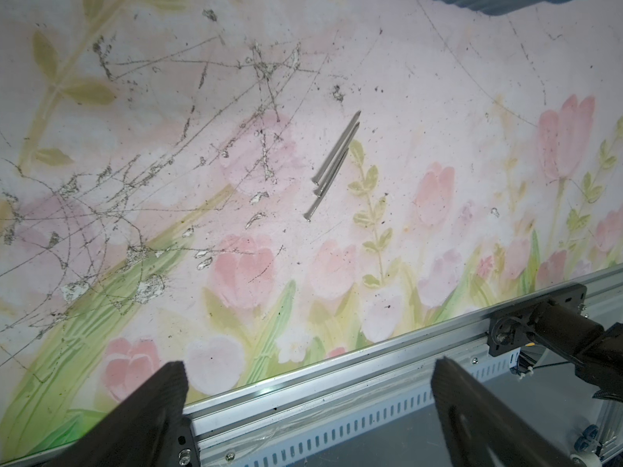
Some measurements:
[INFO] the desktop @ (446, 121)–point (310, 408) distance (inches): 13.6
[INFO] point (310, 408)-point (337, 105) closer to camera: point (337, 105)
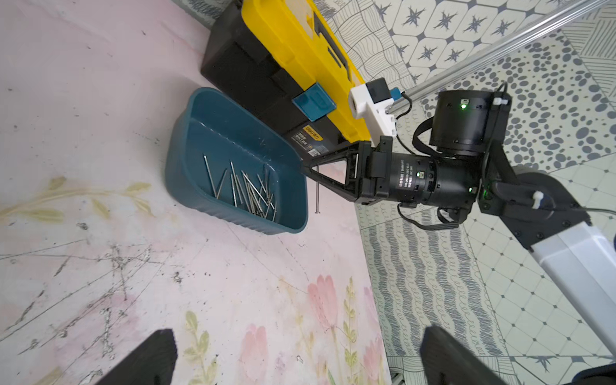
[INFO] point (468, 269)–the storage box @ (180, 170) distance (inches): 28.2
[INFO] point (595, 123)-point (477, 160) closer to camera: point (477, 160)
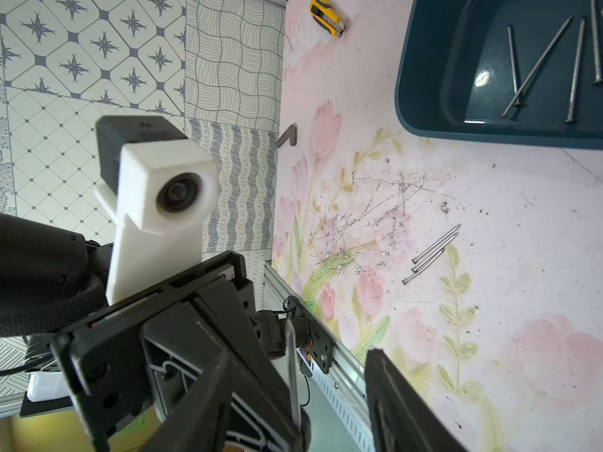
[INFO] the teal-blue plastic storage box @ (426, 78)–the pink flowered counter @ (525, 234) distance (inches): 7.0
[INFO] point (4, 231)-the pink flowered counter @ (525, 234) closer to camera: point (4, 231)
